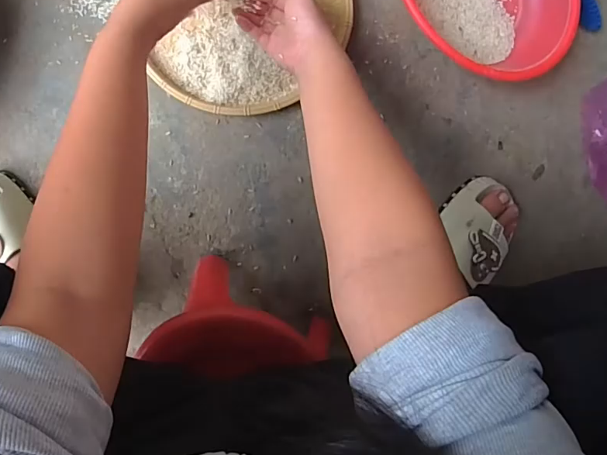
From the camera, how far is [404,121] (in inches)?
22.65

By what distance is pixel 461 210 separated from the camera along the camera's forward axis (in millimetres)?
559

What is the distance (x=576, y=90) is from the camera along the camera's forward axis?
60.4cm

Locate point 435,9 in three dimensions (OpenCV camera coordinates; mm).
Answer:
(176, -257, 531)

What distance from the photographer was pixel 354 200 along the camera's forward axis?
321mm

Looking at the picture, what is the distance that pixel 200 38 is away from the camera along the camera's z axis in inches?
20.62

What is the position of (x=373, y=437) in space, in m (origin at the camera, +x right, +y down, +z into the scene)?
(0.039, 0.099, 0.212)

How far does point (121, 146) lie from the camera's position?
0.314 meters

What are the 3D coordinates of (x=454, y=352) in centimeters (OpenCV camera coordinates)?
(7.9, 6.2, 23.0)

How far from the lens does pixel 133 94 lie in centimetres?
33.5

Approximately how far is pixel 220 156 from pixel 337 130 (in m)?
0.240

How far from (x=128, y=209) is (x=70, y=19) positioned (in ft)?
1.159

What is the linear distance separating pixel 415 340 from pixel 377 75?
1.331ft

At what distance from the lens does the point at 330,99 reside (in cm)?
38.0

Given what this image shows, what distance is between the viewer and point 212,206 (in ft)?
1.886

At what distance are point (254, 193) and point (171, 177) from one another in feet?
0.339
